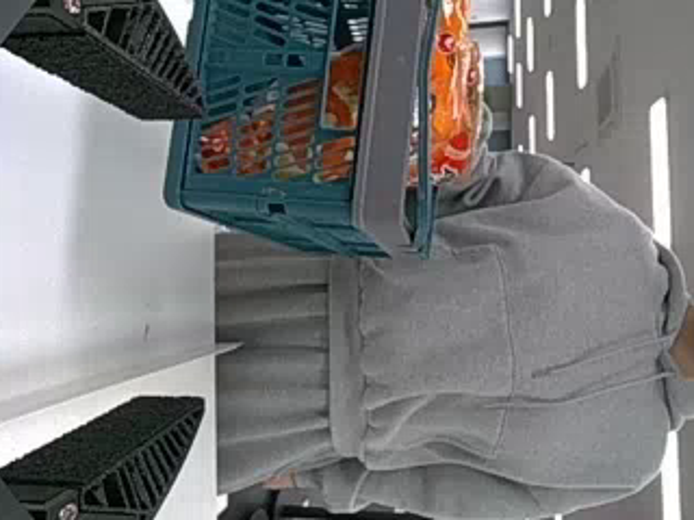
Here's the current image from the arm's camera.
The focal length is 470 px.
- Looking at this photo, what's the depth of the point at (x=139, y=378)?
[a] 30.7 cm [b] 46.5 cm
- [b]
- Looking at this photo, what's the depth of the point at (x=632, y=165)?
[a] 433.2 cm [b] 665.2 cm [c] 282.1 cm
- [a]
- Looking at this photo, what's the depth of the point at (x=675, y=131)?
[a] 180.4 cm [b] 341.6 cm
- [b]
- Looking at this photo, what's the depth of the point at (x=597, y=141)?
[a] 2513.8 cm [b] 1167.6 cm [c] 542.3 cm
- [c]
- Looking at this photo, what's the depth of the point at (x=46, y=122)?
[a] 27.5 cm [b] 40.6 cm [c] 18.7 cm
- [b]
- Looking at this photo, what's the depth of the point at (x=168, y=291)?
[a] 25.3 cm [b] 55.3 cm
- [b]
